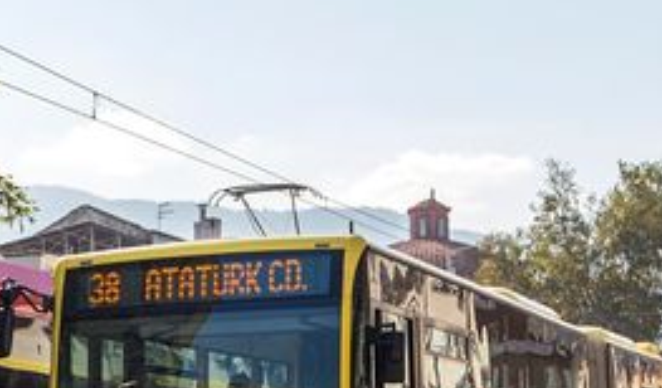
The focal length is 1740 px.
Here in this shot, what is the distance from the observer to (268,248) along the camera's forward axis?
13271 millimetres

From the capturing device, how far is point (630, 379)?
24203mm

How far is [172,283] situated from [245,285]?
0.61 m

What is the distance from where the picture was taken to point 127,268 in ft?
44.5

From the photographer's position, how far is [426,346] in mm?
14559

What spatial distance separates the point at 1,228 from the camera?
90.7 ft

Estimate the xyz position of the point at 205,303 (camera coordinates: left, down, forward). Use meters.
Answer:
(0.96, 0.83, 13.20)

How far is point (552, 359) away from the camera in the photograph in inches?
764

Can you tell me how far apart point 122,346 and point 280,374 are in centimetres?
140

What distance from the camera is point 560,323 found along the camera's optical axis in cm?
2019

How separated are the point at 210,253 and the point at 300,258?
75 cm

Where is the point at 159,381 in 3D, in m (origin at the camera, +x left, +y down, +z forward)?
(1.29, 1.41, 13.00)

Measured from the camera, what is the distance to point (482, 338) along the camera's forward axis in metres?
16.5

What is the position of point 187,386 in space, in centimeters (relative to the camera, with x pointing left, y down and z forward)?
(107, 143, 1286)

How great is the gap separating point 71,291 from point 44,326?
4968 mm

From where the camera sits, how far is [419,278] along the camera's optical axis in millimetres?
14688
